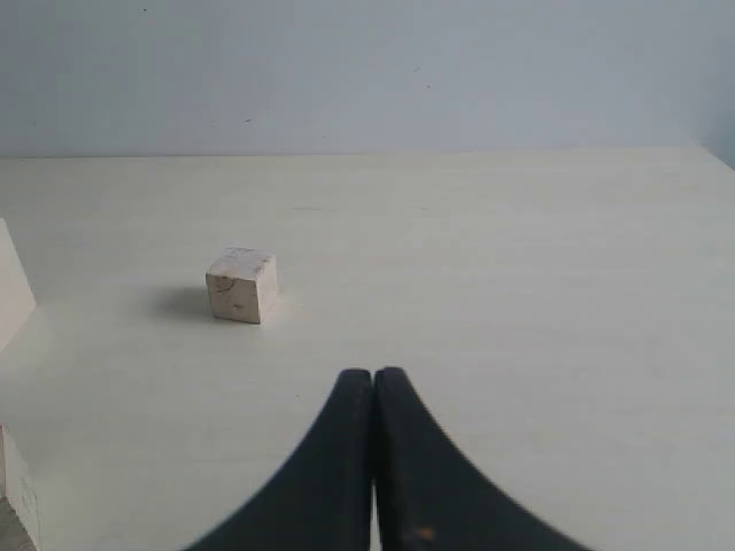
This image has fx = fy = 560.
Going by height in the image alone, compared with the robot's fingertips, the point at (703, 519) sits lower.
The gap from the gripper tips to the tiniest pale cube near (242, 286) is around 0.294 m.
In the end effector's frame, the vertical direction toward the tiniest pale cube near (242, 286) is down.
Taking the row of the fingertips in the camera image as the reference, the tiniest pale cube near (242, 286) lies above it.
